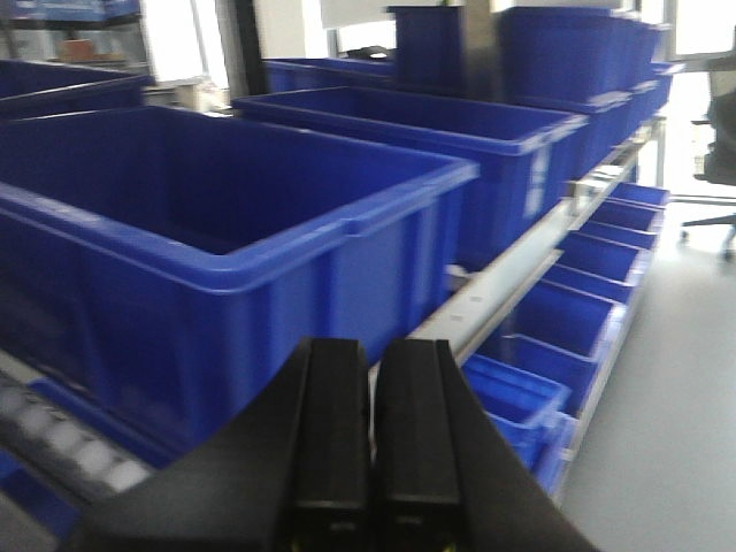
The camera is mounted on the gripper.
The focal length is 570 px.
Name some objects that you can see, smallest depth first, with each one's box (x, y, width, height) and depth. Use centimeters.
large blue plastic bin: [0, 107, 477, 343], 31.0 cm
large blue plastic bin: [232, 89, 354, 180], 69.4 cm
large blue plastic bin: [463, 355, 106, 113], 105.8 cm
small blue plastic bin: [500, 7, 130, 98], 107.1 cm
small blue plastic bin: [518, 92, 113, 86], 116.9 cm
small blue plastic bin: [386, 6, 80, 91], 120.3 cm
large blue plastic bin: [478, 281, 146, 134], 155.0 cm

